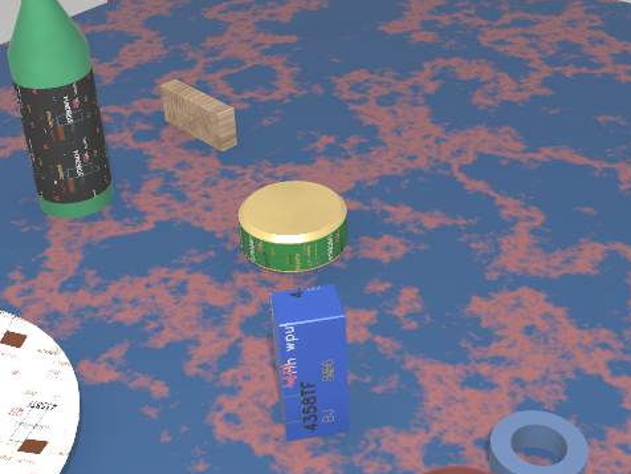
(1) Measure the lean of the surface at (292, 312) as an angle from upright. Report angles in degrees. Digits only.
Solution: 90
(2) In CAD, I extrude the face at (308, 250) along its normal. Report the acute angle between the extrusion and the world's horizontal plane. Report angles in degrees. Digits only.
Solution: 0
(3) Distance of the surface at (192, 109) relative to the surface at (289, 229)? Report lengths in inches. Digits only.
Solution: 9.0
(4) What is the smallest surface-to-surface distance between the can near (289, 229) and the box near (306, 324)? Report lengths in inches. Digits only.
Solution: 5.2
